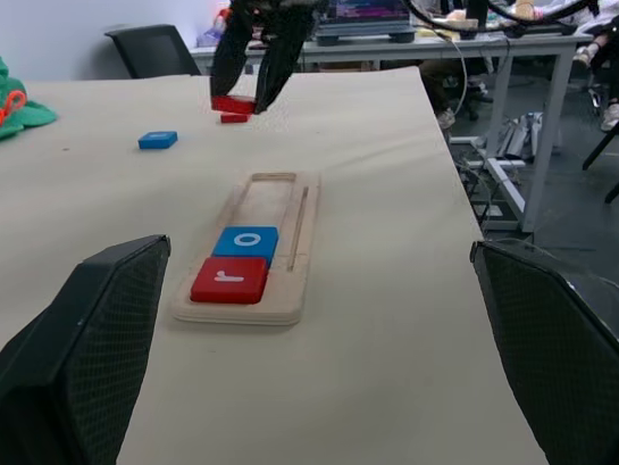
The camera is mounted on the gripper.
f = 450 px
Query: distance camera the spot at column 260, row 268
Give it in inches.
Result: 8.3 in.
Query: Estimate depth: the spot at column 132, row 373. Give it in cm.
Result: I'd estimate 7.7 cm.
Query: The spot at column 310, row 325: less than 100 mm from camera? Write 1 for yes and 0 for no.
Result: 0
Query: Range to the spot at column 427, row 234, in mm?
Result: I'd say 257 mm.
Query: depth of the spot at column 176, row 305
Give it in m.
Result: Close to 0.197 m.
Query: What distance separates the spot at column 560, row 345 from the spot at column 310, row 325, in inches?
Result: It comes to 5.1 in.
